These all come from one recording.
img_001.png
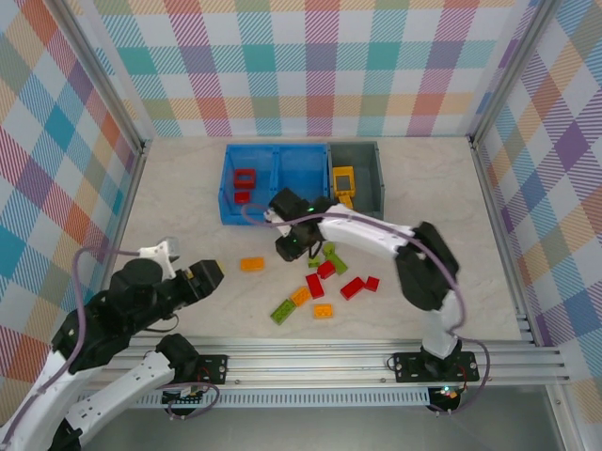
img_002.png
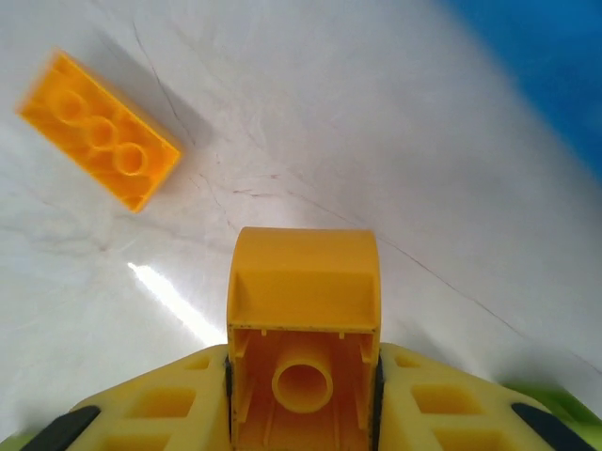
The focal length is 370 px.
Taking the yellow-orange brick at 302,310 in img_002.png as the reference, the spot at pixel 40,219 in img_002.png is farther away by 0.098 m.
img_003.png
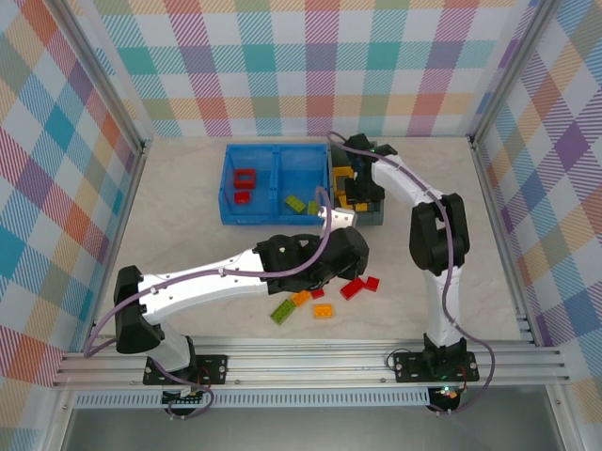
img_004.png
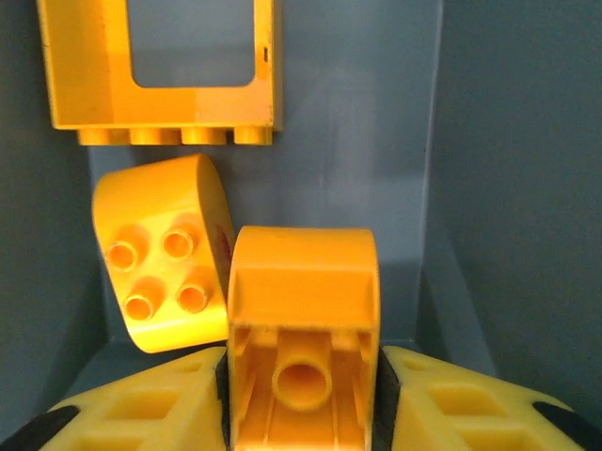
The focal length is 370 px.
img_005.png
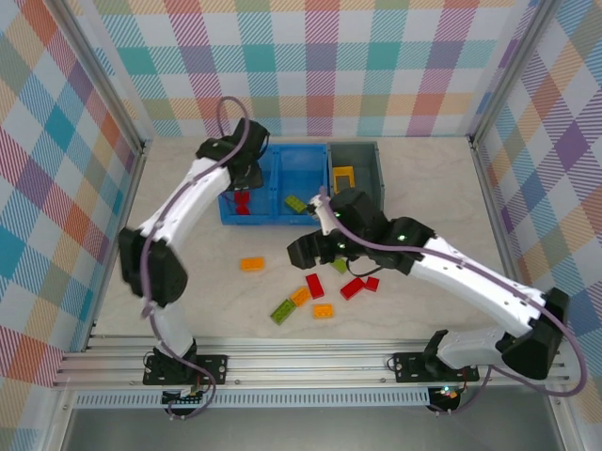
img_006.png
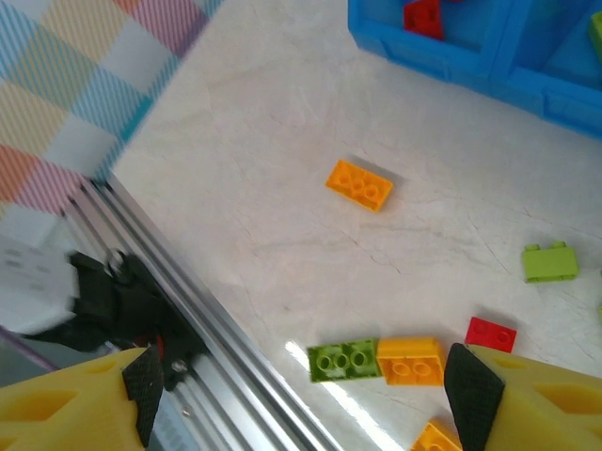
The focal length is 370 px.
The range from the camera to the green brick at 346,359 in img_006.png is 0.319 m.
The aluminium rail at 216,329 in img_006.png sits 0.421 m from the camera.
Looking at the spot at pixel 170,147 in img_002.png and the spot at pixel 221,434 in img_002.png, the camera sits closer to the spot at pixel 221,434 in img_002.png.
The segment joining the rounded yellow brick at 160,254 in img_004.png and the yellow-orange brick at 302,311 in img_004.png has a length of 0.050 m.
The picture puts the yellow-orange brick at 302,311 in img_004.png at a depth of 0.080 m.
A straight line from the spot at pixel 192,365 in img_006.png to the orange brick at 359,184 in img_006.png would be 0.278 m long.
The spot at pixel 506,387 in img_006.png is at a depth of 0.067 m.
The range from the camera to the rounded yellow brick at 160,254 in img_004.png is 0.107 m.
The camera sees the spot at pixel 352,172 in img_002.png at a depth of 0.160 m.
